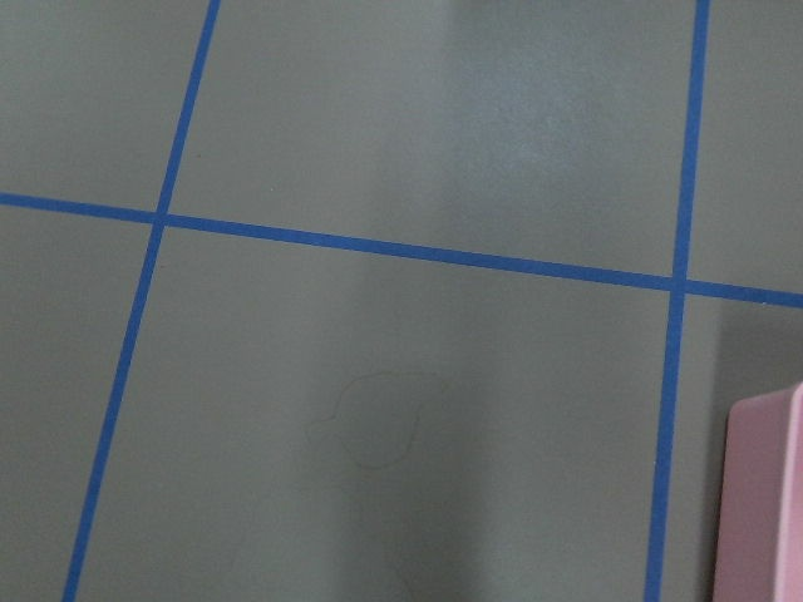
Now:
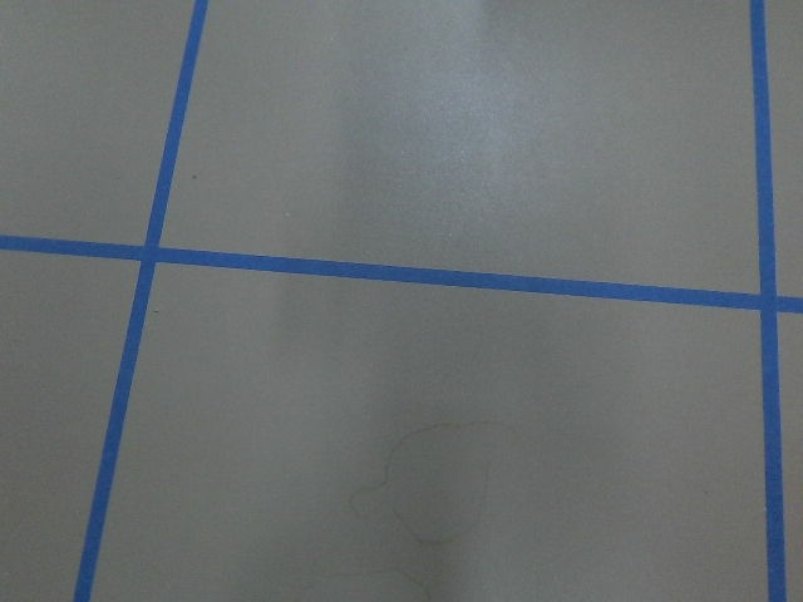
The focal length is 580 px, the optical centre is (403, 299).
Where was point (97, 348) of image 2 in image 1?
[115, 293]
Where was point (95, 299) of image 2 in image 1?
[116, 254]
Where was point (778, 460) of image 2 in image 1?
[670, 422]
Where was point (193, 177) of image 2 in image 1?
[198, 156]
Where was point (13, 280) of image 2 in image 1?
[52, 235]
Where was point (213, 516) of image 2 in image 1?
[198, 433]
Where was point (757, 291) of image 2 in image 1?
[669, 274]
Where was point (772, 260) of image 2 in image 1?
[686, 248]
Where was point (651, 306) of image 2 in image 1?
[573, 283]
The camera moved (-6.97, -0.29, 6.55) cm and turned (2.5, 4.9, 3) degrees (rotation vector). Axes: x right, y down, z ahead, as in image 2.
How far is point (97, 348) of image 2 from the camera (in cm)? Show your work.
In image 1: (115, 293)
Lens distortion: small
Without the rotation = (115, 293) rotated by (-2.5, -4.9, -3) degrees = (51, 336)
Parallax in x = 51 - 97 = -46 px
Pixels from centre = 51 - 403 = -352 px
Depth = (focal length × move right - pixels from centre × move ahead) / parallax = (580 × (-6.97) - (-352) × 6.55) / (-46) = (-4042.6 - (-2305.6)) / (-46) = -1737 / (-46) = 37.8 cm
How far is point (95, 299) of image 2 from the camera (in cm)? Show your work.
In image 1: (116, 254)
Lens distortion: small
Without the rotation = (116, 254) rotated by (-2.5, -4.9, -3) degrees = (51, 295)
Parallax in x = 51 - 95 = -44 px
Pixels from centre = 51 - 403 = -352 px
Depth = (focal length × move right - pixels from centre × move ahead) / parallax = (580 × (-6.97) - (-352) × 6.55) / (-44) = (-4042.6 - (-2305.6)) / (-44) = -1737 / (-44) = 39.5 cm
